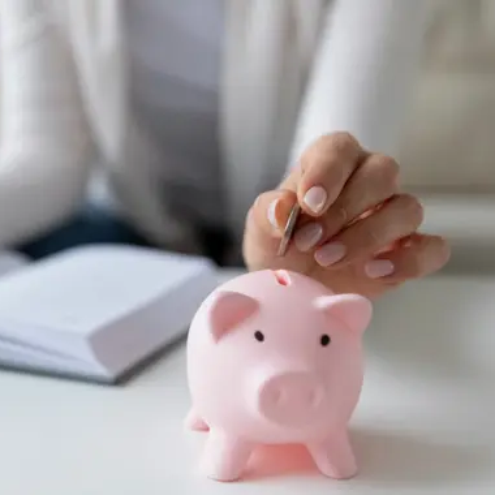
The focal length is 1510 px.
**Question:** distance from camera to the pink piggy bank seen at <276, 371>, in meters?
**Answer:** Roughly 0.631 meters.

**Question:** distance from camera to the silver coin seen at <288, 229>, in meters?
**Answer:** Roughly 0.689 meters.

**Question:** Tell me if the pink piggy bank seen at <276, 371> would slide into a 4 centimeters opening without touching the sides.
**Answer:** No.

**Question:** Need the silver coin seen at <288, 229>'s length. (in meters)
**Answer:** Roughly 0.025 meters.

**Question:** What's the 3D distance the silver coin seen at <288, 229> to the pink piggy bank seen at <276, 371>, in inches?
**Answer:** Roughly 3.3 inches.

